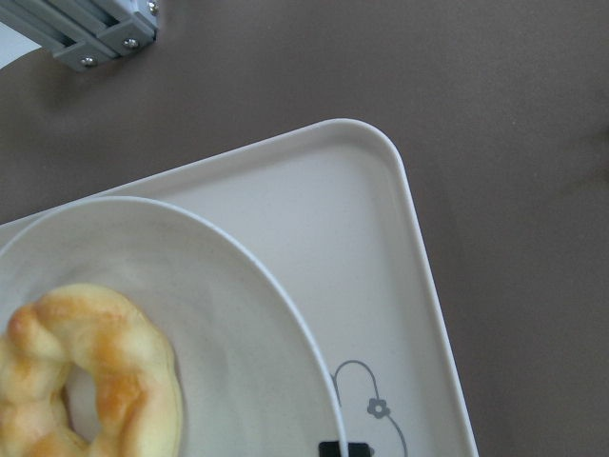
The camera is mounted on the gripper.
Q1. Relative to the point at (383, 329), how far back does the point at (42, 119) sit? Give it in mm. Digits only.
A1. 98

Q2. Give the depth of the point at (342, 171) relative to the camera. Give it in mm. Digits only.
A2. 240

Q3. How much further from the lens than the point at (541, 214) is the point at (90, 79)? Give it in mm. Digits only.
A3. 99

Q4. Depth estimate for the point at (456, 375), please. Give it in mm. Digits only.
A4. 209

